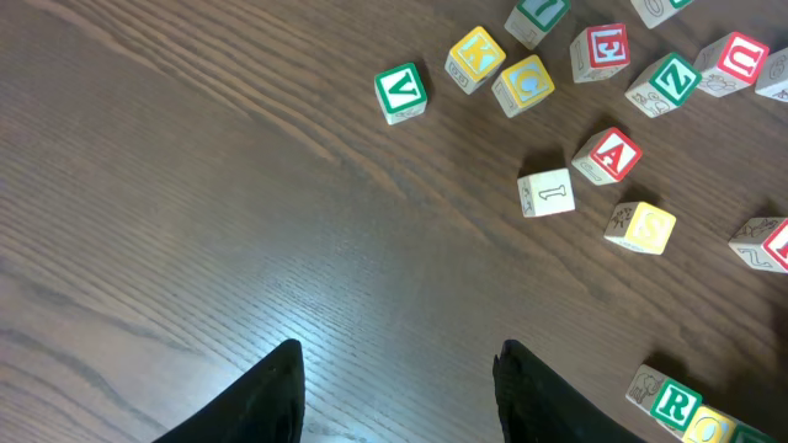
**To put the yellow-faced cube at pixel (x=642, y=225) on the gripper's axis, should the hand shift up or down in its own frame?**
Move the gripper down.

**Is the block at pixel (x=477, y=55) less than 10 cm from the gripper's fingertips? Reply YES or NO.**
NO.

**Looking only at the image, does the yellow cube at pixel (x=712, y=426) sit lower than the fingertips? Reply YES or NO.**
YES.

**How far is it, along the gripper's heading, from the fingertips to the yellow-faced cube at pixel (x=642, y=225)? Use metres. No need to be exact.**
Estimated 0.18 m.

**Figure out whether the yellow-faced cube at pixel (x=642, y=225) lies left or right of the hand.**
Looks like right.

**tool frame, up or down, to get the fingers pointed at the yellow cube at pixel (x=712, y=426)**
Move the gripper down.

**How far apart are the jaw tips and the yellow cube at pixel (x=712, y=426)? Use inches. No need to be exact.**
About 12 in.

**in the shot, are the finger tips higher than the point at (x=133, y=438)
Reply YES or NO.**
YES.

